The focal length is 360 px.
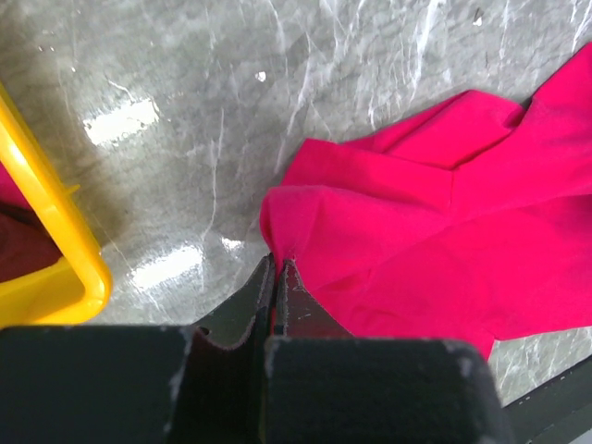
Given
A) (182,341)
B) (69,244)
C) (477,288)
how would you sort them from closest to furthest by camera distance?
(182,341) < (69,244) < (477,288)

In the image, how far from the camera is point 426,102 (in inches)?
11.15

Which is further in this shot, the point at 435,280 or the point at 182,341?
the point at 435,280

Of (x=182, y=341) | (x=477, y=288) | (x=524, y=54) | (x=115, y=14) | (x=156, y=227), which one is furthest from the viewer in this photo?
(x=477, y=288)

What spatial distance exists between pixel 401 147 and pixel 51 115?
0.773 feet

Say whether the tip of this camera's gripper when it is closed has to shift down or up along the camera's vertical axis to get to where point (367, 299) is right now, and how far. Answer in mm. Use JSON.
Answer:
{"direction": "down", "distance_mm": 48}

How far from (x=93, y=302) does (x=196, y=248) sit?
0.275ft

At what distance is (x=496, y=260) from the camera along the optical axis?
35.1 centimetres

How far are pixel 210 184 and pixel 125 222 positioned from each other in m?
0.062

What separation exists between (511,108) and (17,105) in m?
0.353

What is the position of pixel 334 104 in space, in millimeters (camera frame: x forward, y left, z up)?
(263, -29, 87)

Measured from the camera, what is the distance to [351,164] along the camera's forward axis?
0.267m

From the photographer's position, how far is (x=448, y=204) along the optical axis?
0.970ft

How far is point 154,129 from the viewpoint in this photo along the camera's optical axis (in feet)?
0.765

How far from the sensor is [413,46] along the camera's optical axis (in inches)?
10.54

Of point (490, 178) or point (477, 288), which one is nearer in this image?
point (490, 178)

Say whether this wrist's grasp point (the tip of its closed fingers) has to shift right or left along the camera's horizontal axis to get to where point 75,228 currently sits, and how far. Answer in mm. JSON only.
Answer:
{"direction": "left", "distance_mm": 105}

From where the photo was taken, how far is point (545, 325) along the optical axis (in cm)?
38.6

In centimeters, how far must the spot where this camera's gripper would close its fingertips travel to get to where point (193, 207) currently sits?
12.7

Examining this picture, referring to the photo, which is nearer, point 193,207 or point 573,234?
point 193,207

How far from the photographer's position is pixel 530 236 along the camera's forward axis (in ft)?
1.157

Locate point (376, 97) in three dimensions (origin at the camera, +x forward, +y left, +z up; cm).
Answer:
(27.0, -6.2, 9.5)

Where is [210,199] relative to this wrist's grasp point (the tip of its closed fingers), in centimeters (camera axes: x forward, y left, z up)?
(10.7, 5.4, 3.5)

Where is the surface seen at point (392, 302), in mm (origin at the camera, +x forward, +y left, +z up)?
(327, -89, -71)

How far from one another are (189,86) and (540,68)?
0.953 ft

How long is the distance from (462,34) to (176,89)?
219 mm

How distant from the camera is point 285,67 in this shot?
24.6cm
